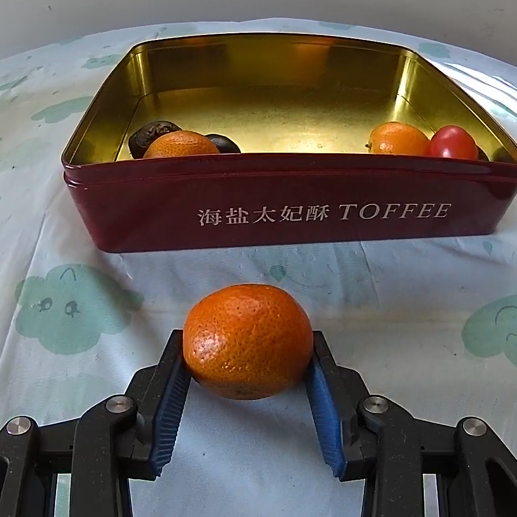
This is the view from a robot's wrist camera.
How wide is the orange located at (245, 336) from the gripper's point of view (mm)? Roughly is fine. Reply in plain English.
From the image, the width of the orange located at (245, 336) is estimated at 39 mm.

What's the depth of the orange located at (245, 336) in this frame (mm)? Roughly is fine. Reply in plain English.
The distance from the camera to the orange located at (245, 336) comes out to 92 mm.

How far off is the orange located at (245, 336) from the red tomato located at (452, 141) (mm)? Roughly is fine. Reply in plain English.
The orange located at (245, 336) lies at a distance from the red tomato located at (452, 141) of about 142 mm.

